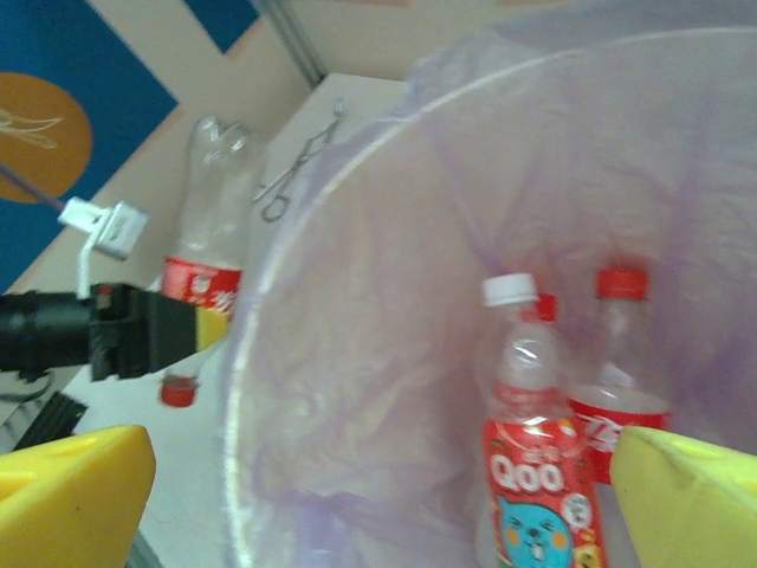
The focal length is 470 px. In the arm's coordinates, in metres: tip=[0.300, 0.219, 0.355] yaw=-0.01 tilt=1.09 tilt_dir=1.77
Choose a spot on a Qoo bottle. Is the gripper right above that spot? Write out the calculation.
Qoo bottle: at (539, 473)
Going straight down, the gripper lands at: (515, 537)
Offset right in the image ~ 0.020 m
Offset up in the image ~ 0.028 m
Image right, in the arm's axes = (cos(yaw), sin(yaw)) = (cos(-0.01), sin(-0.01)) = (1.000, -0.010)
Image up, in the arm's axes = (-sin(yaw), cos(yaw)) = (0.010, 1.000)
Move = offset right * image right + offset up * image up = 0.020 * (1.000, -0.010) + 0.028 * (0.010, 1.000) = (0.020, 0.028) m
New position = tip + move = (0.300, 0.219) + (0.020, 0.028) = (0.320, 0.247) m
Distance to move = sqrt(0.020**2 + 0.028**2) = 0.034 m
Lined up (within 0.02 m)? 0.034 >= 0.02, so no
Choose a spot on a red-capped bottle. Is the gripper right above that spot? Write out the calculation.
Red-capped bottle: at (614, 378)
Going straight down, the gripper lands at: (515, 537)
Offset right in the image ~ 0.071 m
Offset up in the image ~ 0.086 m
Image right, in the arm's axes = (cos(yaw), sin(yaw)) = (cos(-0.01), sin(-0.01)) = (1.000, -0.010)
Image up, in the arm's axes = (-sin(yaw), cos(yaw)) = (0.010, 1.000)
Move = offset right * image right + offset up * image up = 0.071 * (1.000, -0.010) + 0.086 * (0.010, 1.000) = (0.072, 0.085) m
New position = tip + move = (0.300, 0.219) + (0.072, 0.085) = (0.372, 0.304) m
Distance to move = sqrt(0.072**2 + 0.085**2) = 0.111 m
Lined up (within 0.02 m)? 0.111 >= 0.02, so no
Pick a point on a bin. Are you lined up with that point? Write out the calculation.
Bin: at (355, 355)
Going straight down, the gripper lands at: (515, 537)
Offset right in the image ~ -0.061 m
Offset up in the image ~ 0.081 m
Image right, in the arm's axes = (cos(yaw), sin(yaw)) = (cos(-0.01), sin(-0.01)) = (1.000, -0.010)
Image up, in the arm's axes = (-sin(yaw), cos(yaw)) = (0.010, 1.000)
Move = offset right * image right + offset up * image up = -0.061 * (1.000, -0.010) + 0.081 * (0.010, 1.000) = (-0.060, 0.082) m
New position = tip + move = (0.300, 0.219) + (-0.060, 0.082) = (0.240, 0.301) m
Distance to move = sqrt((-0.060)**2 + 0.082**2) = 0.102 m
Lined up (within 0.02 m)? 0.102 >= 0.02, so no
